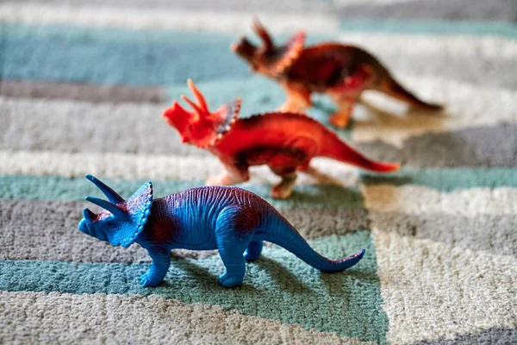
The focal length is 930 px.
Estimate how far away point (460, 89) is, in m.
0.69
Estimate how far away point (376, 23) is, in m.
0.76
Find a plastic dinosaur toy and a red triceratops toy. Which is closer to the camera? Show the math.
Plastic dinosaur toy: at (198, 229), depth ≈ 48.4 cm
Red triceratops toy: at (261, 142), depth ≈ 55.2 cm
Comparison: 48.4 < 55.2
Answer: plastic dinosaur toy
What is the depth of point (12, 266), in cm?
51.3
